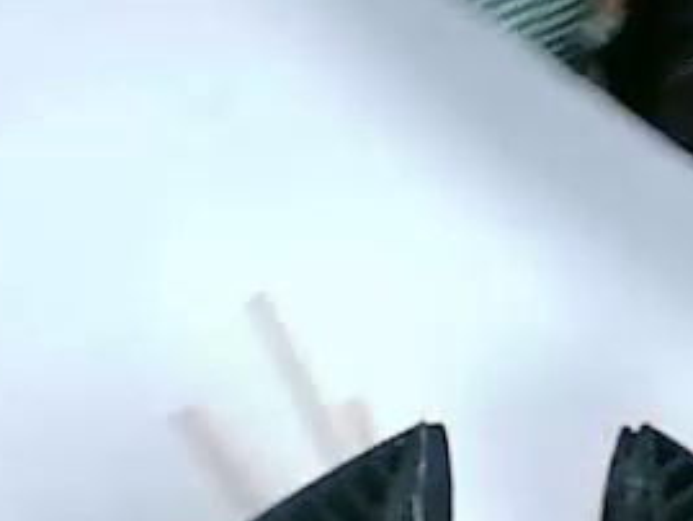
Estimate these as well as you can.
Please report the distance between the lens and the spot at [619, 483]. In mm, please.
roughly 126 mm
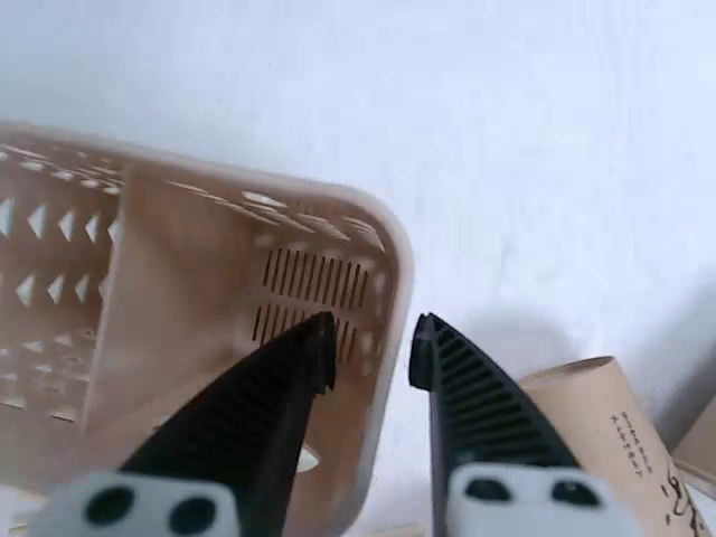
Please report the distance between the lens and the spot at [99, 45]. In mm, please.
roughly 282 mm
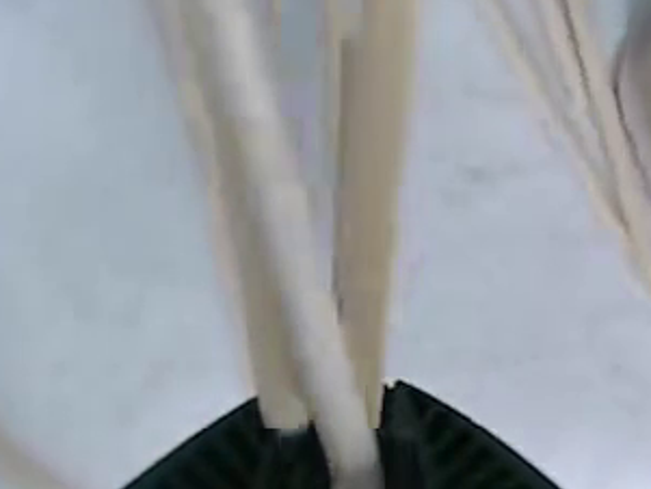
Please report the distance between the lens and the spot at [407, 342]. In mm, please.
roughly 247 mm
